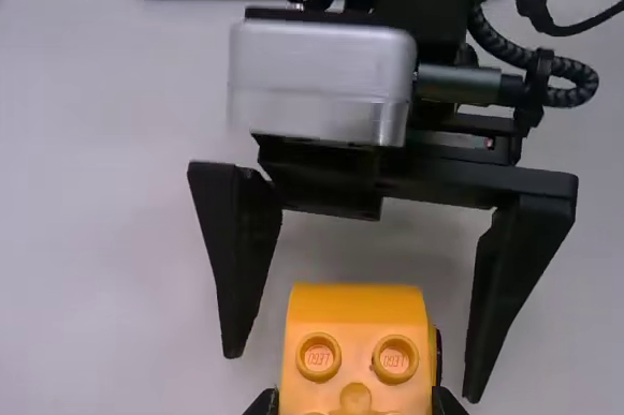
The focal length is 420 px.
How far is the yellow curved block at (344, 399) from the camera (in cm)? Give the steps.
Actual size ≈ 3.1 cm
Endpoints: (279, 399), (430, 399)
Apparent size = 430 − 279 = 151 px
Distance from the camera = focal length × actual size / apparent size = 420 × 3.1 / 151 = 8.6 cm
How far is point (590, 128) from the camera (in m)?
0.277
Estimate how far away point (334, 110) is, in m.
0.091
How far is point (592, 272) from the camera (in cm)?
21.9
